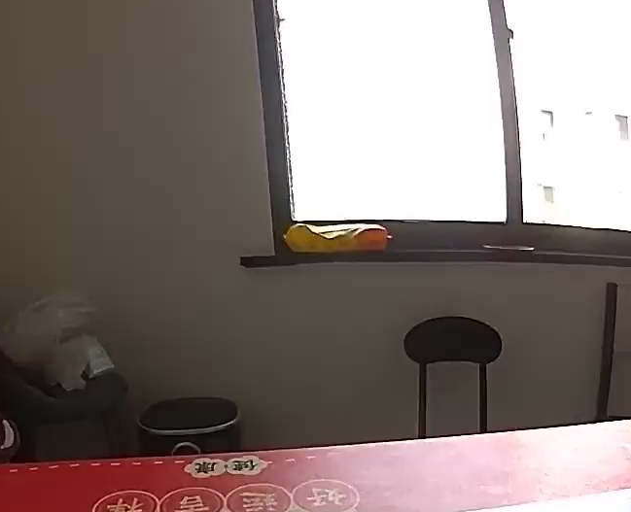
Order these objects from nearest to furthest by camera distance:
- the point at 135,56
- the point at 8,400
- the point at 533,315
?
the point at 8,400 < the point at 135,56 < the point at 533,315

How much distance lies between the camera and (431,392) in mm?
1476

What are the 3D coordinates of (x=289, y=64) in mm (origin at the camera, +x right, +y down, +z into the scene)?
(-53, -523, 1570)

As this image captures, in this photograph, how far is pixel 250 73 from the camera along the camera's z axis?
143.3 cm

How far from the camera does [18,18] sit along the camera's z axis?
1322mm

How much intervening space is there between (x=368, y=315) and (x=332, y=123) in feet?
1.71

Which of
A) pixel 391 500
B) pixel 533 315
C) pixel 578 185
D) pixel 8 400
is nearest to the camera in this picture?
pixel 391 500

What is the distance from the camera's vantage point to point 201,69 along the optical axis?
141.3 cm

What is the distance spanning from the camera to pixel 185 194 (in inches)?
55.41

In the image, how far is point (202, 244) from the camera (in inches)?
55.67

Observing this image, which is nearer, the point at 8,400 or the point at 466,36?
the point at 8,400

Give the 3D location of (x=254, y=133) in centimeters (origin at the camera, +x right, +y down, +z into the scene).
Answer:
(-13.8, -30.0, 143.6)

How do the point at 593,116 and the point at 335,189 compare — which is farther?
the point at 593,116

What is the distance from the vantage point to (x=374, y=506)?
578 mm

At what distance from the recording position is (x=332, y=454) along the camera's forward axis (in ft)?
2.37

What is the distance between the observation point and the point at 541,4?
1.70 metres

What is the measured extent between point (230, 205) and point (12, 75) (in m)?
0.65

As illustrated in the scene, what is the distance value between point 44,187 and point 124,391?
539mm

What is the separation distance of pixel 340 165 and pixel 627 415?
44.14 inches

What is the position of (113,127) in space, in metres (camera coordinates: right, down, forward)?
(-0.467, -0.328, 1.375)

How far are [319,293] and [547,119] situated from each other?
3.009 feet
